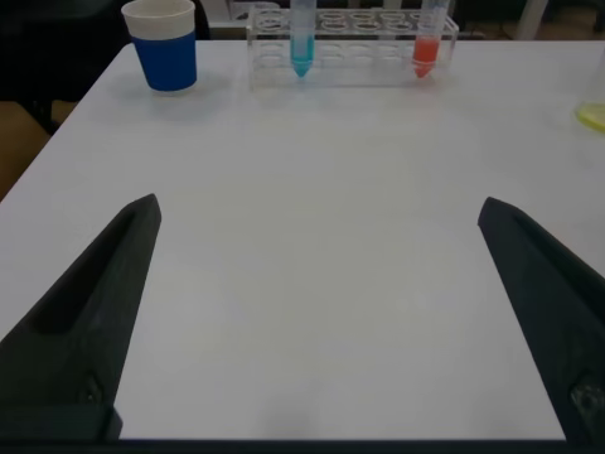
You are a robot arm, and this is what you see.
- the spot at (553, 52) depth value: 0.594m
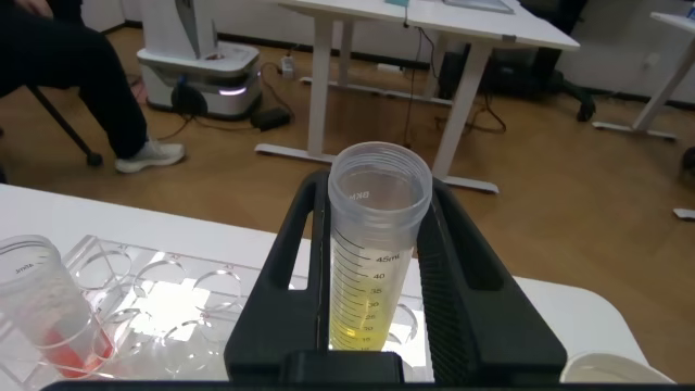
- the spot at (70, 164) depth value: 1.506m
